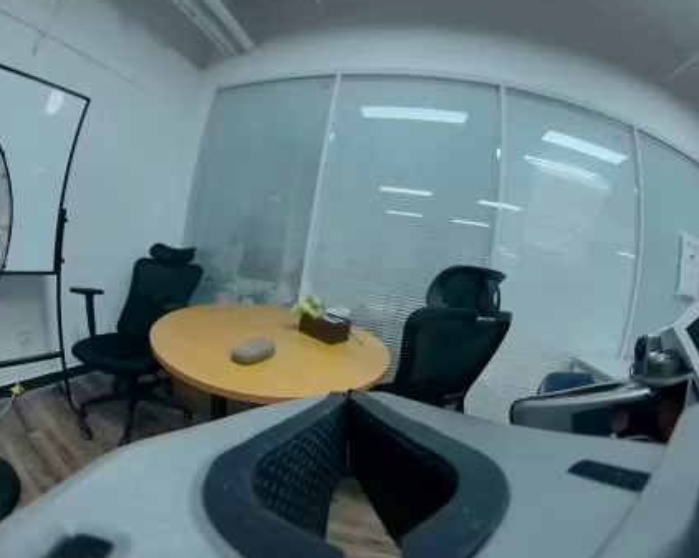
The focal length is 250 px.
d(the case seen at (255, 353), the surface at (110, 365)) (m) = 0.86
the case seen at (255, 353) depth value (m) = 0.71
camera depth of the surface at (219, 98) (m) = 1.62
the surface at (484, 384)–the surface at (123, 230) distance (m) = 2.50
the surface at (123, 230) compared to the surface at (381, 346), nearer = surface at (381, 346)
